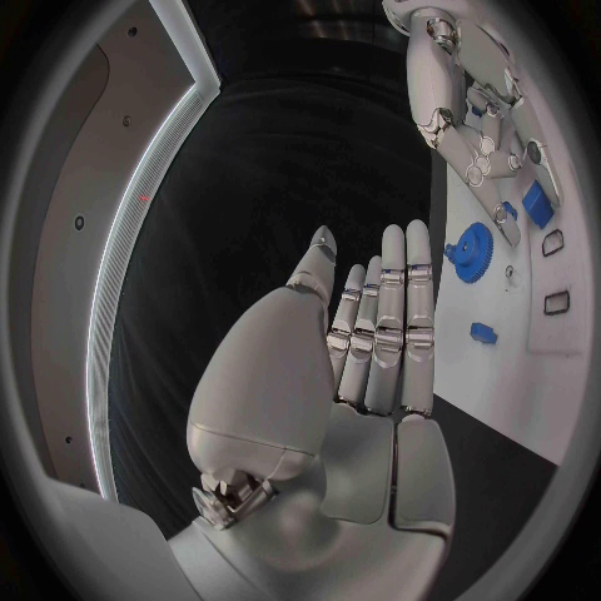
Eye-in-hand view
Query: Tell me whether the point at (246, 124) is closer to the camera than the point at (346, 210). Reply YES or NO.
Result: NO
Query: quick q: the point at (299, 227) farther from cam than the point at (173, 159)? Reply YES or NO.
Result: NO
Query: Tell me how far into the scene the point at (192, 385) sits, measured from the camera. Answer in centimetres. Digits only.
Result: 58.6
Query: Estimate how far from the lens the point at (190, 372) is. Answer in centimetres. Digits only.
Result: 59.4
